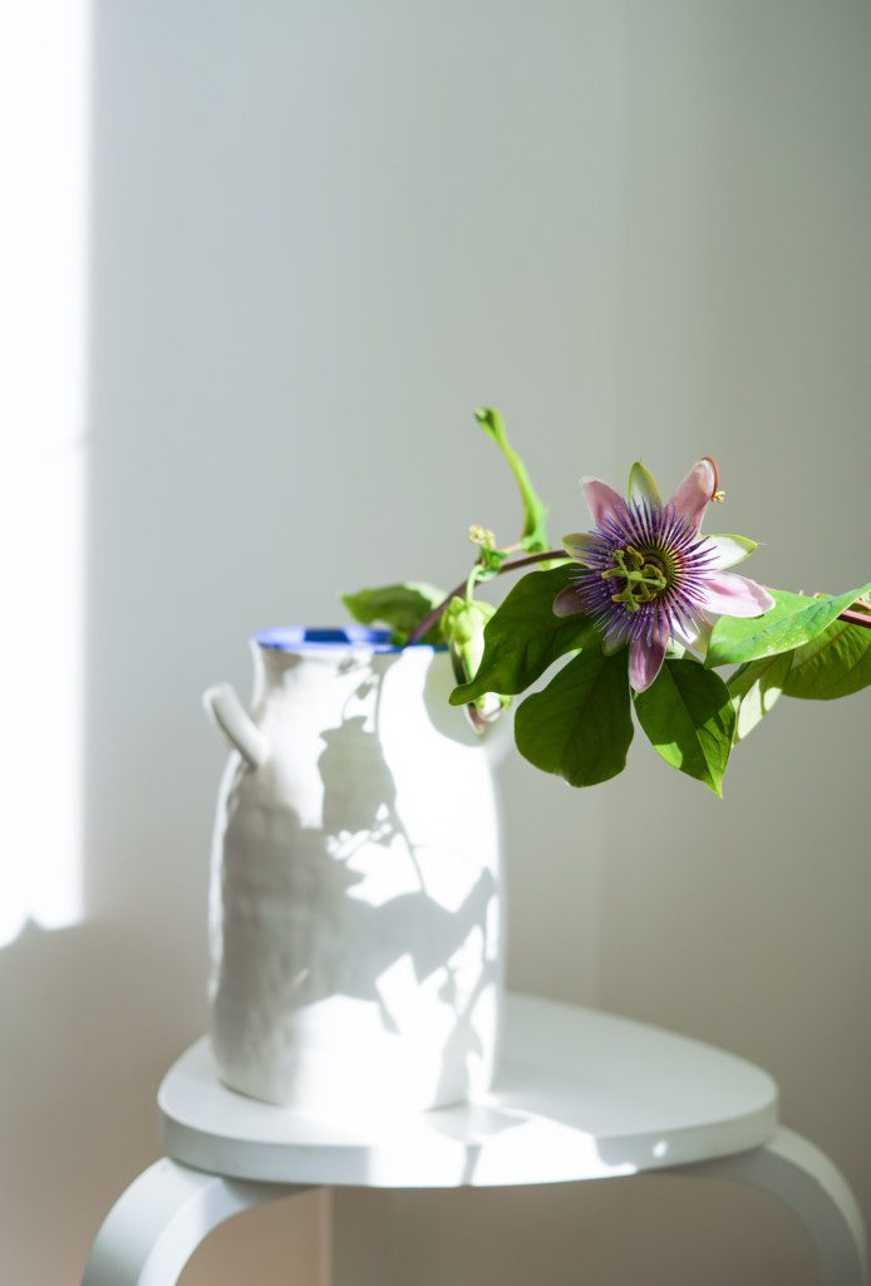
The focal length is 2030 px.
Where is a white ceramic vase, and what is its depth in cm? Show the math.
Pixel: (352, 879)
Edge pixels: (344, 633), (364, 1108)
Apparent size = √((364 − 344)² + (1108 − 633)²) = 475 px
Real size ≈ 25.4 cm
Distance from the camera = focal length × real size ÷ apparent size = 2030 × 25.4 ÷ 475 = 108.6 cm
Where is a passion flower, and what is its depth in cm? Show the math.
Pixel: (657, 569)
Edge pixels: (639, 464), (651, 682)
Apparent size = √((651 − 639)² + (682 − 464)²) = 218 px
Real size ≈ 9.8 cm
Distance from the camera = focal length × real size ÷ apparent size = 2030 × 9.8 ÷ 218 = 91.3 cm
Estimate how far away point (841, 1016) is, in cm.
132.9
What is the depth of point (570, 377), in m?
1.415
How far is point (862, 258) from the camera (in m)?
1.280
